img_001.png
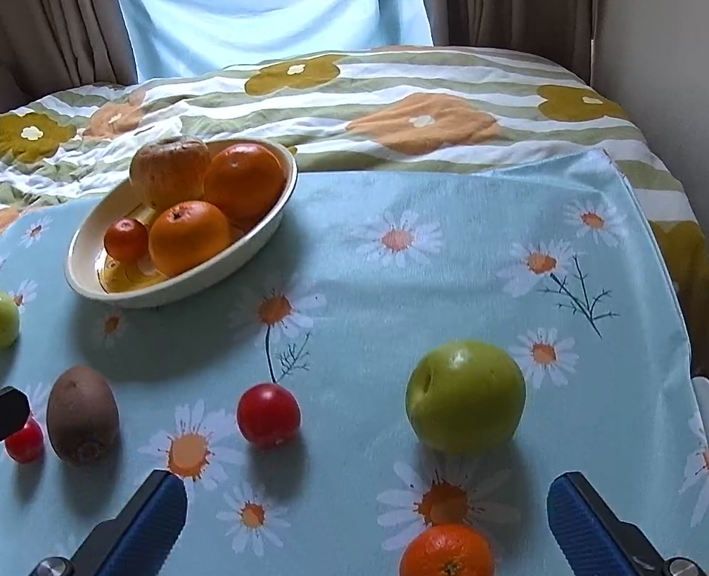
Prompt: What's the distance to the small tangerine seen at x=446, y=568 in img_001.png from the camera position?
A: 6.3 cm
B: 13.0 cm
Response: B

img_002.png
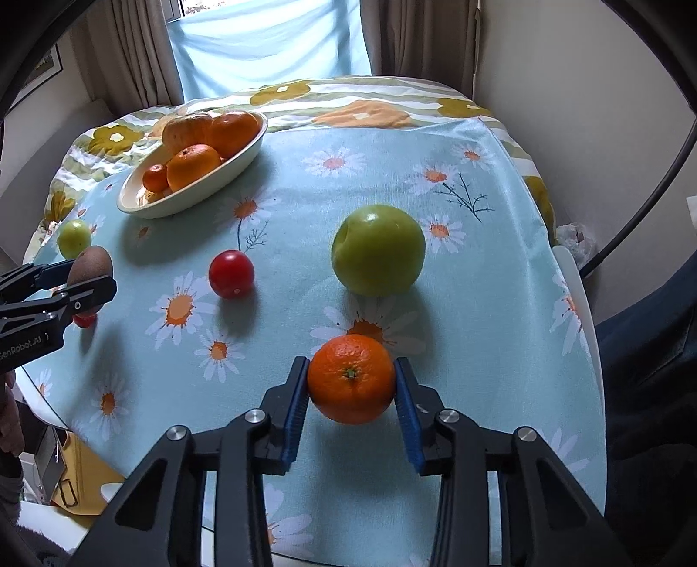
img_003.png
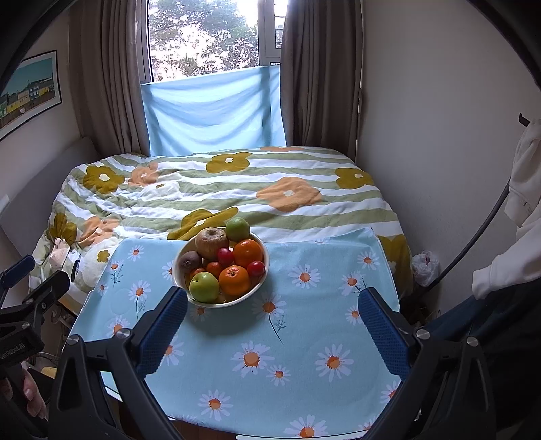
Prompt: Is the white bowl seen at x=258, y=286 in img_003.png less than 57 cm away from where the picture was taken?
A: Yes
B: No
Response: A

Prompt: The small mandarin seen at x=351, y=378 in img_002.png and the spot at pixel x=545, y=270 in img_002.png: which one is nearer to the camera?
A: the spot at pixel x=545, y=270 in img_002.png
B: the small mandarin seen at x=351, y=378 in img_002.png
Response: B

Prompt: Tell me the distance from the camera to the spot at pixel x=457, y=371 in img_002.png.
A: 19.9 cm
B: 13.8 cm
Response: B

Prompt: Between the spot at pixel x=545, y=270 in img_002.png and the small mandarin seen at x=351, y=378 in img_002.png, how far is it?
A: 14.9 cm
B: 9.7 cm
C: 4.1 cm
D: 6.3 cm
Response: A

